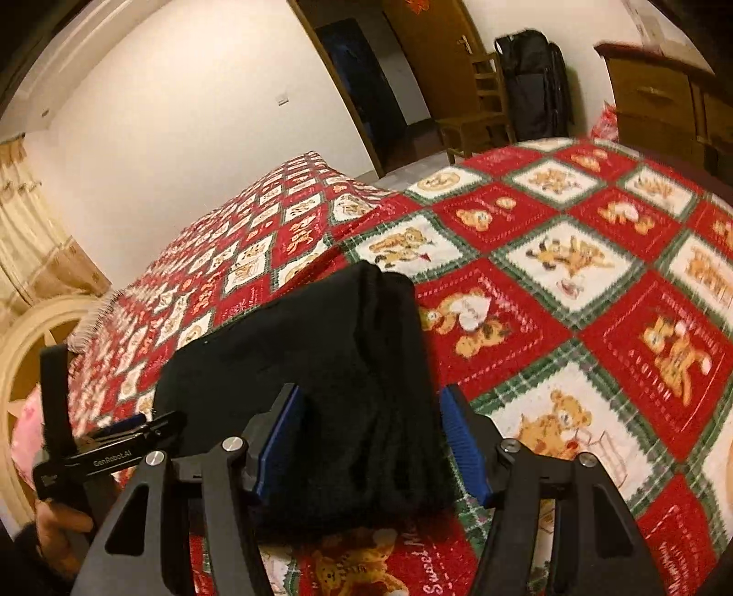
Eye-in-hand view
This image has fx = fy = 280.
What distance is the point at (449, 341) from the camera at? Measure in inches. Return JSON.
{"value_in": 6.0}
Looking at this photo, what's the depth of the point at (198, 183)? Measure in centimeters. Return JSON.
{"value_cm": 168.8}
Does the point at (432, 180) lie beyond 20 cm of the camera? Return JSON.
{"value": true}
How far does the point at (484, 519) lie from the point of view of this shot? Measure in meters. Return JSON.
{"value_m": 0.077}
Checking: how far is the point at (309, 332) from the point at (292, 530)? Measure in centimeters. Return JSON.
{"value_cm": 10.5}
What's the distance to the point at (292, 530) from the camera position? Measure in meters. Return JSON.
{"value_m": 0.094}
